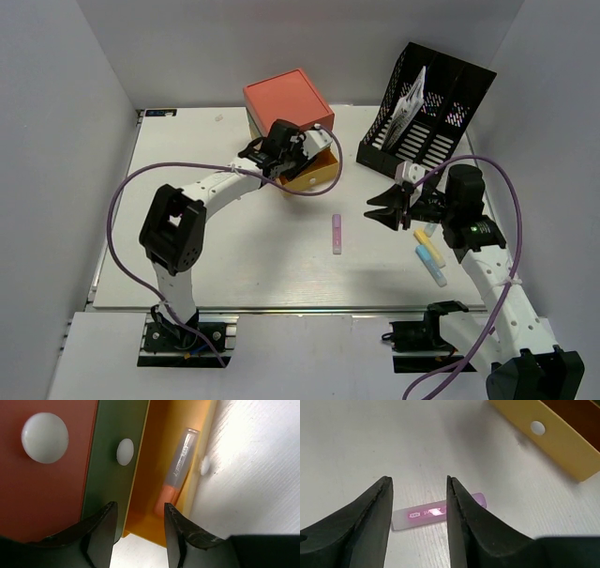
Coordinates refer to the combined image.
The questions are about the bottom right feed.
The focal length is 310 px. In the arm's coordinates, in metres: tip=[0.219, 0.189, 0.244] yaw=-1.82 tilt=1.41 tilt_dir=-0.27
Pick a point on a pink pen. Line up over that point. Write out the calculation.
Pink pen: pixel (432, 510)
Where the gripper would land: (404, 564)
Gap right in the picture ≈ 0.031 m
Gap up in the picture ≈ 0.066 m
Picture right, in the arm's axes = (cos(yaw), sin(yaw)) = (cos(-1.82), sin(-1.82)) = (-0.247, -0.969)
Picture up, in the arm's axes = (-sin(yaw), cos(yaw)) = (0.969, -0.247)
Move = gap right * picture right + gap up * picture up = 0.031 * (-0.247, -0.969) + 0.066 * (0.969, -0.247) = (0.056, -0.046) m
New position = tip + move = (0.219, 0.189) + (0.056, -0.046) = (0.275, 0.143) m
Distance to move = sqrt(0.056^2 + (-0.046)^2) = 0.072 m
Lined up already (within 0.02 m)? 0.072 >= 0.02, so no
